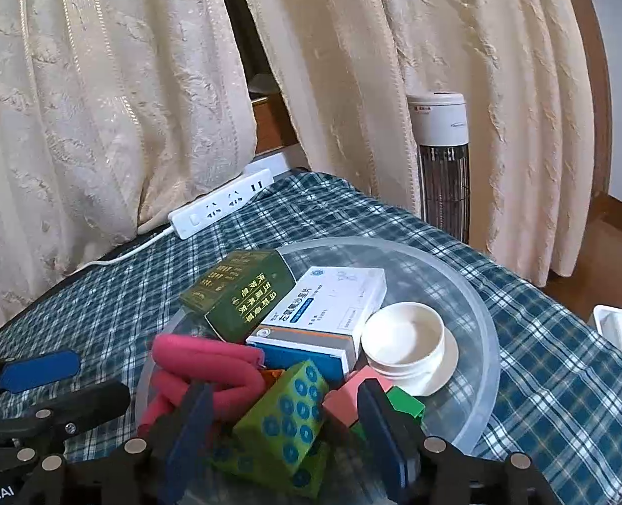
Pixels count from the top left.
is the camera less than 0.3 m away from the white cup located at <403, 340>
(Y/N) Y
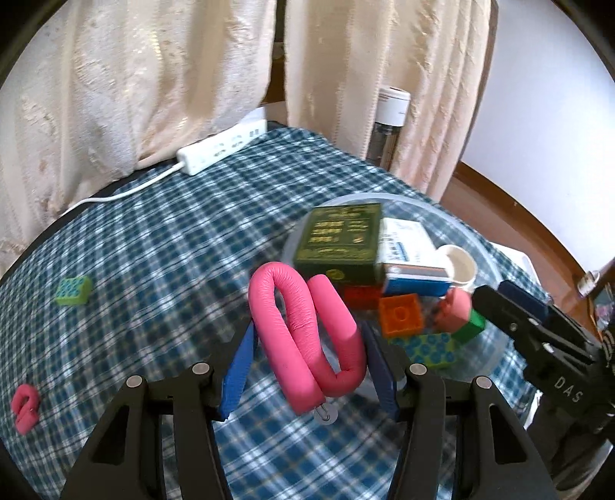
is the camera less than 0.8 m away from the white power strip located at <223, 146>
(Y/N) Y
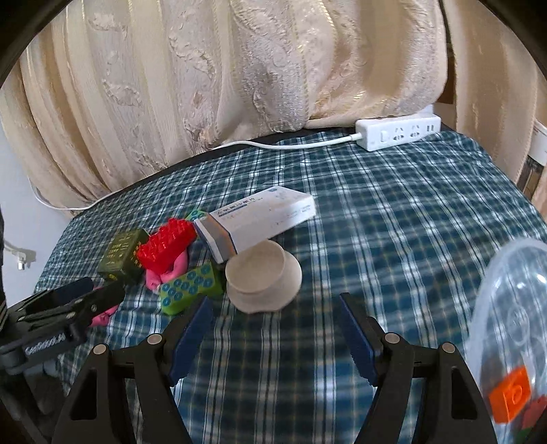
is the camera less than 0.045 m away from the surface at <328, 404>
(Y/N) N
